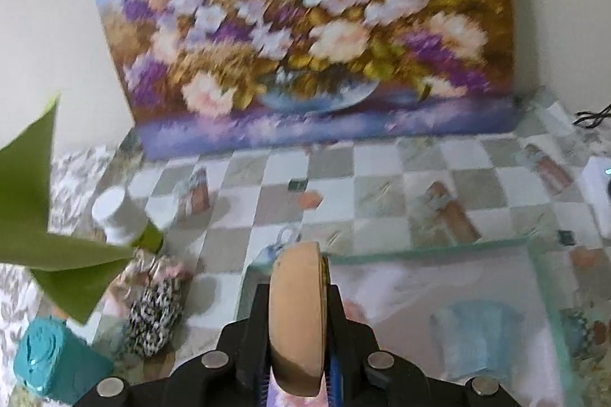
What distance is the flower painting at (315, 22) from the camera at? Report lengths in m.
About 0.392 m.
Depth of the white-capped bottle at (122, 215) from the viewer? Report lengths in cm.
About 34.5 cm.
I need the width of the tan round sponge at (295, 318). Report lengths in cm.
About 1.5 cm.
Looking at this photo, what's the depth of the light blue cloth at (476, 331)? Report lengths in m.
About 0.240 m.
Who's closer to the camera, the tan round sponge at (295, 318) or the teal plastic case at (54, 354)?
The tan round sponge.
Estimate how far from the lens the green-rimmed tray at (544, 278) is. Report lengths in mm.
About 255 mm.
